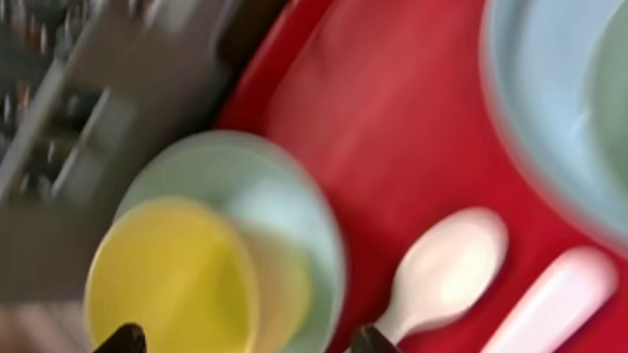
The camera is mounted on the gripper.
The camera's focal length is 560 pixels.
Judge whether the point at <270, 69> lies more than 600 millimetres away from the camera. Yes or no?
=> No
Guess how far the point at <451, 94> is from the lens.
=> 256 millimetres
Check whether the point at <217, 162> lies at a greater depth than the point at <214, 326>. Yes or no?
=> Yes
Now determine: the point at <248, 11> or the point at <567, 137>, which is farther from the camera?
=> The point at <248, 11>
Could you estimate how far the point at <183, 125> is from the camera?
=> 288 millimetres
How far does the point at <217, 162> sit from the point at <248, 11>?
=> 84 millimetres
